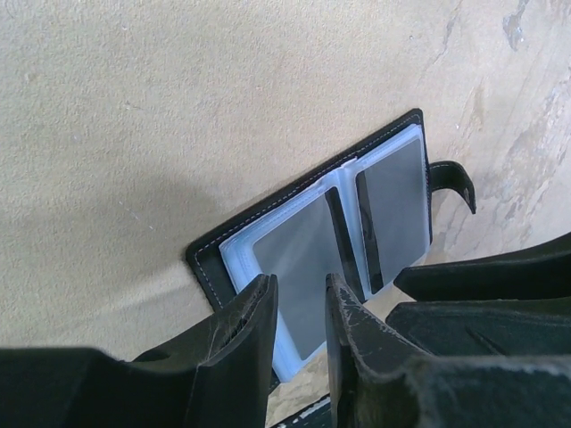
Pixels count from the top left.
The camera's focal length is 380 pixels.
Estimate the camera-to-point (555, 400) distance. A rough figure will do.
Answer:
3 centimetres.
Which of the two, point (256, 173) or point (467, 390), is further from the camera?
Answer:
Point (256, 173).
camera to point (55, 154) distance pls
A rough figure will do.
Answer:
13 centimetres.
